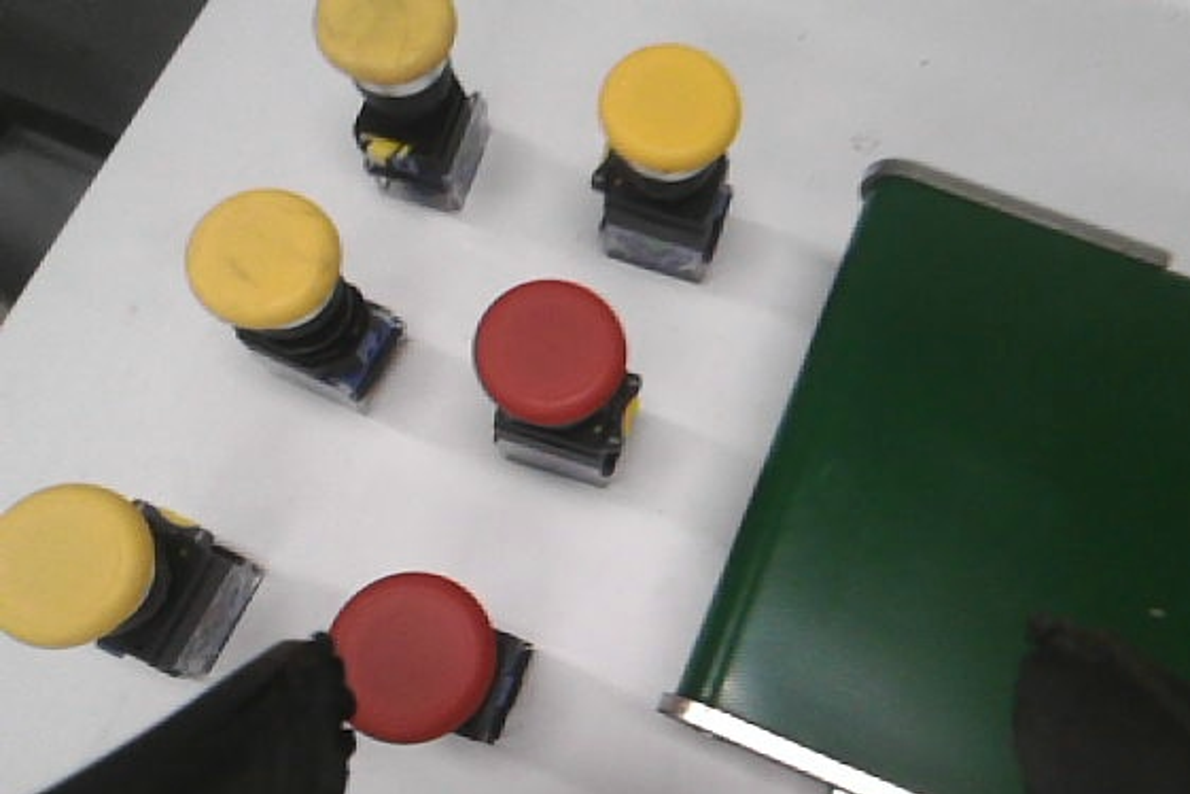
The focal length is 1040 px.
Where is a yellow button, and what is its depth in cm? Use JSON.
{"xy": [77, 550], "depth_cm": 23.8}
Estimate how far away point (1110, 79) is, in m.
0.371
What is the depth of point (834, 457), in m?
0.258
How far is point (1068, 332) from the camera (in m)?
0.269
